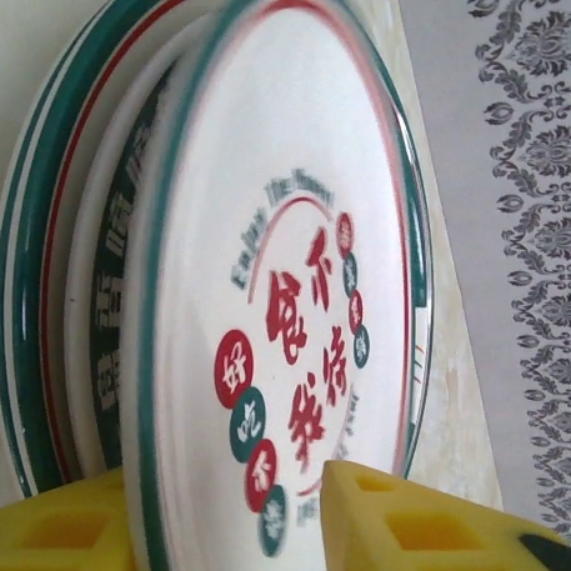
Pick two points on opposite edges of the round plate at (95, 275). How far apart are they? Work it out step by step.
Physical span ≈ 7.4 cm
Edge pixels: (77, 450), (152, 59)
Span in the image = sqrt((152 - 77)^2 + (450 - 59)^2) = 398 px
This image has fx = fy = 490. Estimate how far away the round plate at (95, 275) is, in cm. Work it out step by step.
Depth = focal length * physical span / span in the image = 490 * 7.4 / 398 = 9.1 cm
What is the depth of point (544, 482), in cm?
46.0
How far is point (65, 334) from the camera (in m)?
0.08
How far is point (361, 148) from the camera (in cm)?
16.2
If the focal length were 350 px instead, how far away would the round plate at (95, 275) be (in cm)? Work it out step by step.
Depth = focal length * physical span / span in the image = 350 * 7.4 / 398 = 6.5 cm
